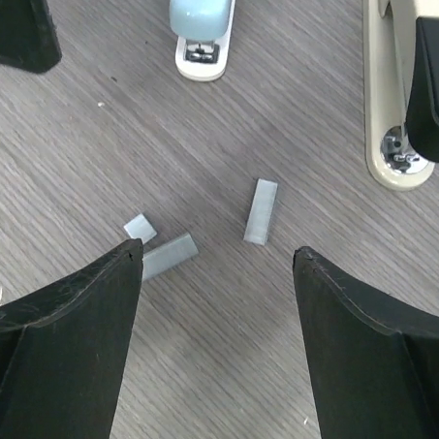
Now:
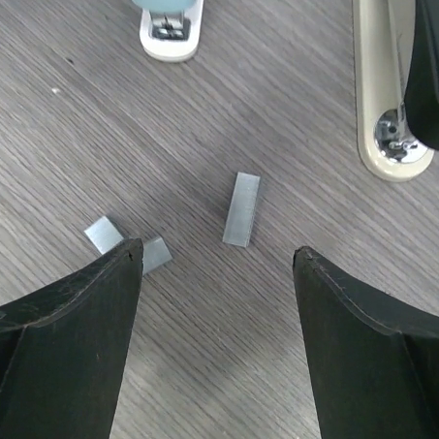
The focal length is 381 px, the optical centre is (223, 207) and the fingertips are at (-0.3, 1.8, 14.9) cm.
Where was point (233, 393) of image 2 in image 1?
[249, 375]
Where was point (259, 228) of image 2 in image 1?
[276, 229]
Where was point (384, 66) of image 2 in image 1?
[390, 87]
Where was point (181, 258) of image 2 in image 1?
[206, 253]
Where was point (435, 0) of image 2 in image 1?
[433, 34]
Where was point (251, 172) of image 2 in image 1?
[270, 179]
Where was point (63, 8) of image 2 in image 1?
[109, 34]
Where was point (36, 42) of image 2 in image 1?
[85, 62]
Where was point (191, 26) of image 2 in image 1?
[220, 51]
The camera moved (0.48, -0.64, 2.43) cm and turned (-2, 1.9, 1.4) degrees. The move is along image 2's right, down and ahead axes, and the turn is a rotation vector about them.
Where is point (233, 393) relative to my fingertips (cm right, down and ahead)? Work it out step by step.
Match in image 1: (249, 375)
Lens distortion: small
Without the rotation = (249, 375) rotated by (2, -1.9, -1.4) degrees = (240, 359)
Disparity in y = 359 − 393 = -34 px
Pixels from centre = 359 − 207 = 152 px
Depth = (focal length × move down − pixels from centre × move ahead) ÷ disparity = (381 × (-0.64) − 152 × 2.43) ÷ (-34) = (-243.84 − 369.36) ÷ (-34) = -613.2 ÷ (-34) = 18.0 cm
Right of the camera = (x − centre x) × depth ÷ focal length = (233 − 223) × 18.0 ÷ 381 = 0.5 cm
Down from the camera = (y − centre y) × depth ÷ focal length = (393 − 207) × 18.0 ÷ 381 = 8.8 cm
From the fingertips = (right, down, depth) − fingertips = (0.5, 8.8, 18.0) − (-0.3, 1.8, 14.9) = (0.8, 7.0, 3.1) cm
Would closing now pinch that exact spot? no
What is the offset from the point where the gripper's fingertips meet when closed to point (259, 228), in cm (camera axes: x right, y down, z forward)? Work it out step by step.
Match in image 1: (276, 229)
Lens distortion: small
Without the rotation = (276, 229) rotated by (2, -1.9, -1.4) degrees = (263, 214)
Disparity in y = 214 − 228 = -14 px
Pixels from centre = 214 − 207 = 7 px
Depth = (focal length × move down − pixels from centre × move ahead) ÷ disparity = (381 × (-0.64) − 7 × 2.43) ÷ (-14) = (-243.84 − 17.01) ÷ (-14) = -260.85 ÷ (-14) = 18.6 cm
Right of the camera = (x − centre x) × depth ÷ focal length = (259 − 223) × 18.6 ÷ 381 = 1.8 cm
Down from the camera = (y − centre y) × depth ÷ focal length = (228 − 207) × 18.6 ÷ 381 = 1.0 cm
From the fingertips = (right, down, depth) − fingertips = (1.8, 1.0, 18.6) − (-0.3, 1.8, 14.9) = (2.1, -0.8, 3.7) cm
Would closing now pinch that exact spot? no
